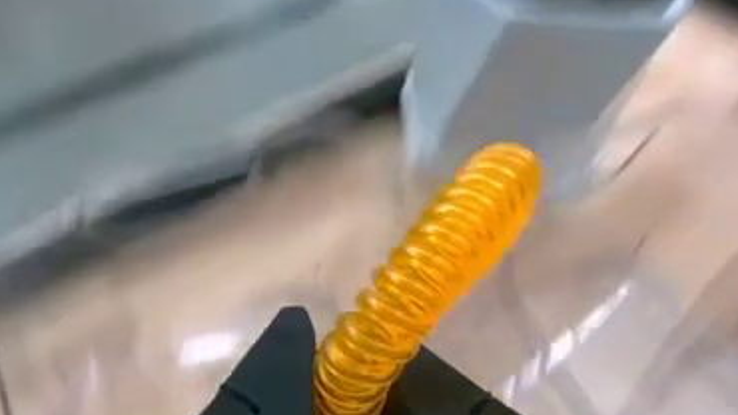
the orange coil at pixel (423,292) distance from lens = 8.5cm
estimated depth of the point at (258,52) = 199.5cm
closer one (the point at (611,218), the point at (487,24)) = the point at (487,24)
